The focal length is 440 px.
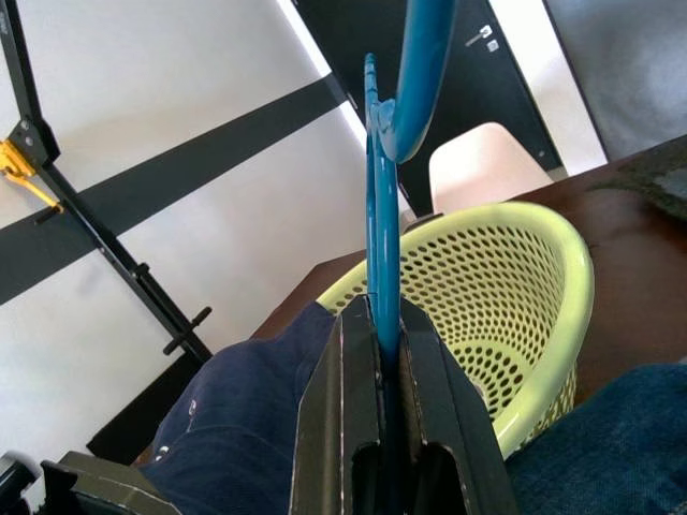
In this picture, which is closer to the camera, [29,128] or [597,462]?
[597,462]

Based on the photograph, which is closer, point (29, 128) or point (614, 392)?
point (614, 392)

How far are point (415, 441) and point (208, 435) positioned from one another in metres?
0.220

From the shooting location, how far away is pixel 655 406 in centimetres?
20.4

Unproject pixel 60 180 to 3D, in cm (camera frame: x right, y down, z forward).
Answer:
(-74.7, -18.9, 116.1)

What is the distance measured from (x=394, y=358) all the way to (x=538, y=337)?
29.7cm

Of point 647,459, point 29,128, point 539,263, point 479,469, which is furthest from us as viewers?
point 29,128

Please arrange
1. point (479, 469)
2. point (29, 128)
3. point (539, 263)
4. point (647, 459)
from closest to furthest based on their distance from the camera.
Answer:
point (479, 469), point (647, 459), point (539, 263), point (29, 128)

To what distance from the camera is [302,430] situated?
71 mm

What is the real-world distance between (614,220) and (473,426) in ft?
1.535

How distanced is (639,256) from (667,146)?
176mm

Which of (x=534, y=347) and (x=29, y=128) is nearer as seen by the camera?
(x=534, y=347)

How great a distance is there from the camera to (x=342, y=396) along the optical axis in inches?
2.79

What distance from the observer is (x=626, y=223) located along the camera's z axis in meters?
0.437

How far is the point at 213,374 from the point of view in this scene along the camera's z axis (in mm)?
321

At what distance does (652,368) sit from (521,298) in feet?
0.481

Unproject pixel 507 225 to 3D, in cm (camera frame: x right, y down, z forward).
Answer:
(13.6, -2.2, 36.5)

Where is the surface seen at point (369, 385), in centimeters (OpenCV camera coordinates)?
(0.4, 2.2, 7.3)

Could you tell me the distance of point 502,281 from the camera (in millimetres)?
384

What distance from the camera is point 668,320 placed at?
310 millimetres

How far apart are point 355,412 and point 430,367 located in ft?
0.054

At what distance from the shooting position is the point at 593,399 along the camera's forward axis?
0.712 ft

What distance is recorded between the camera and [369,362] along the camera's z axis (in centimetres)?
7.7
